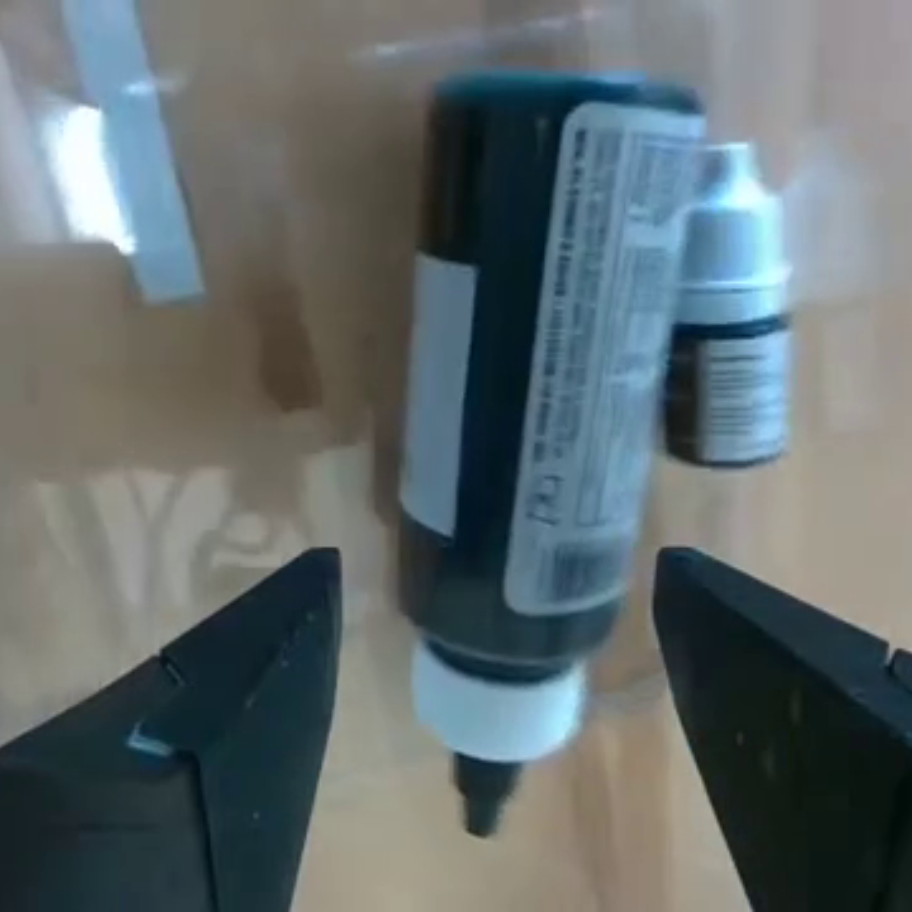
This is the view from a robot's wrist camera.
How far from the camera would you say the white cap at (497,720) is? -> about 11.8 centimeters
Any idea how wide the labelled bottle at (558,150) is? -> about 3.3 centimeters
